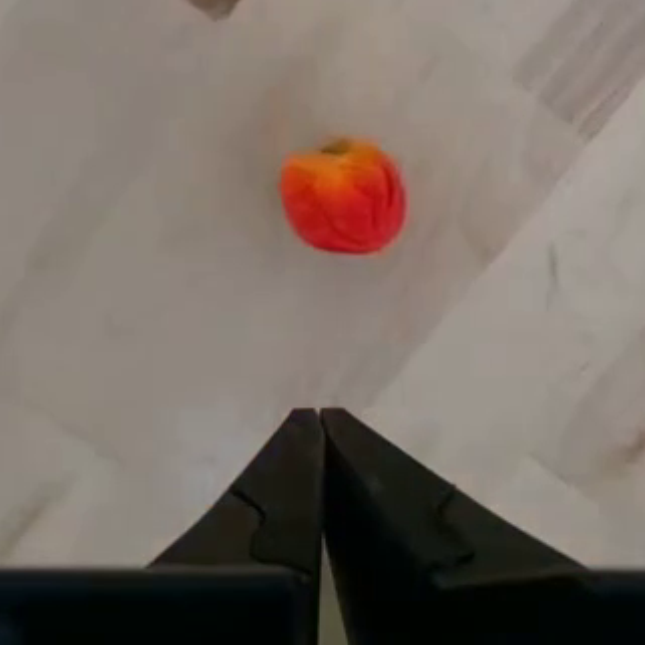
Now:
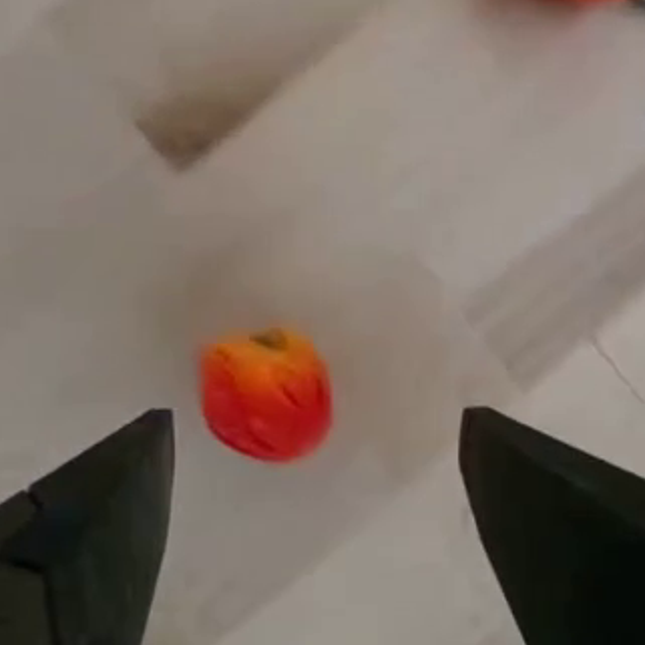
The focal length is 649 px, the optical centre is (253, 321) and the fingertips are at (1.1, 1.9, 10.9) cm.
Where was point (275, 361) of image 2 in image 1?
[343, 163]
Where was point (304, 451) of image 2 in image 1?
[388, 239]
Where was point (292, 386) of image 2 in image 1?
[364, 183]
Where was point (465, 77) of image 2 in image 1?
out of view
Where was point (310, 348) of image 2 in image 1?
[373, 146]
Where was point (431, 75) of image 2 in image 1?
out of view
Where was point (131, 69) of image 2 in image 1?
out of view
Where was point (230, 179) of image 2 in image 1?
[266, 13]
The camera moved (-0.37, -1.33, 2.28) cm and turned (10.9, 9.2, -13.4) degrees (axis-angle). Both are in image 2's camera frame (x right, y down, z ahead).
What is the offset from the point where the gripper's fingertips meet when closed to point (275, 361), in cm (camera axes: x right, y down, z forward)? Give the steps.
Match in image 1: (343, 163)
Lens distortion: small
Corrected for the turn = (343, 163) rotated by (-10.9, -9.2, 13.4) degrees = (257, 302)
Disparity in y = 302 - 361 = -59 px
Pixels from centre = 302 - 321 = -19 px
Depth = (focal length * move down - pixels from centre * move ahead) / disparity = (649 * (-1.33) - (-19) * 2.28) / (-59) = (-863.17 - (-43.32)) / (-59) = -819.85 / (-59) = 13.9 cm
Right of the camera = (x - centre x) * depth / focal length = (275 - 253) * 13.9 / 649 = 0.5 cm
Down from the camera = (y - centre y) * depth / focal length = (361 - 321) * 13.9 / 649 = 0.9 cm
Offset = (right, down, depth) - fingertips = (0.5, 0.9, 13.9) - (1.1, 1.9, 10.9) = (-0.6, -1.0, 3.0) cm
Is that point where the fingertips would close? no
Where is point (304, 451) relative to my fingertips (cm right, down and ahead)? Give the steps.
Match in image 1: (388, 239)
Lens distortion: small
Corrected for the turn = (388, 239) rotated by (-10.9, -9.2, 13.4) degrees = (283, 383)
Disparity in y = 383 - 451 = -68 px
Pixels from centre = 383 - 321 = 62 px
Depth = (focal length * move down - pixels from centre * move ahead) / disparity = (649 * (-1.33) - 62 * 2.28) / (-68) = (-863.17 - 141.36) / (-68) = -1004.53 / (-68) = 14.8 cm
Right of the camera = (x - centre x) * depth / focal length = (304 - 253) * 14.8 / 649 = 1.2 cm
Down from the camera = (y - centre y) * depth / focal length = (451 - 321) * 14.8 / 649 = 3.0 cm
Offset = (right, down, depth) - fingertips = (1.2, 3.0, 14.8) - (1.1, 1.9, 10.9) = (0.1, 1.1, 3.9) cm
Is that point where the fingertips would close? no
